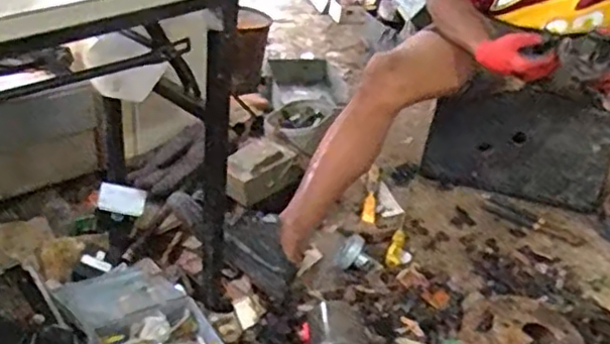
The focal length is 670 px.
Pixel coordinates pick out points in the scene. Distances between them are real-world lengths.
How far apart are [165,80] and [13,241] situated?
0.492m

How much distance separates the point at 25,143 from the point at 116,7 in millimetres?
709

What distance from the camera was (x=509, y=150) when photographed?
5.593 feet

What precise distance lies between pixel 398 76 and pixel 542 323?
0.556 meters

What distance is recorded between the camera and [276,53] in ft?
7.885

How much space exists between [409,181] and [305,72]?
2.178 ft

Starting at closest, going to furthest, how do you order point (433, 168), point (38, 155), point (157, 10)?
1. point (157, 10)
2. point (38, 155)
3. point (433, 168)

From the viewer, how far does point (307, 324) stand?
125.6 cm

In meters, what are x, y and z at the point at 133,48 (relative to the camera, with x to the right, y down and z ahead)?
(-0.289, -0.208, 1.089)

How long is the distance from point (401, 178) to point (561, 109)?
1.267 feet

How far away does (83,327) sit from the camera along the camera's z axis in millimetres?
1100

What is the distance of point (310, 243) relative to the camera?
1504mm

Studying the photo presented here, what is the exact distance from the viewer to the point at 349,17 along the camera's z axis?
2839 mm

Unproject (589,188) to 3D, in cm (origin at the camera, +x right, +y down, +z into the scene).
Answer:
(63.5, 3.4, 166.9)

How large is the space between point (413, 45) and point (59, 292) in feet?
3.060

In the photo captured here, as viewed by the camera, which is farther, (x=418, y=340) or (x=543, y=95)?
(x=543, y=95)

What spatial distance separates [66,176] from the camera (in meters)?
1.482

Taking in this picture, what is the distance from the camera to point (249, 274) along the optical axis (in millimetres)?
1295

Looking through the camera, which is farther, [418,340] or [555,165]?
[555,165]

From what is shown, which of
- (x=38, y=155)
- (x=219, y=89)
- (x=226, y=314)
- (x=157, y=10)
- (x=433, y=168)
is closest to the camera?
(x=157, y=10)

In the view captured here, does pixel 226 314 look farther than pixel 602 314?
No

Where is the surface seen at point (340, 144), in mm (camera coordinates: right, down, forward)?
(68, -58, 1429)

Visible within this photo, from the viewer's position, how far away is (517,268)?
4.964 ft
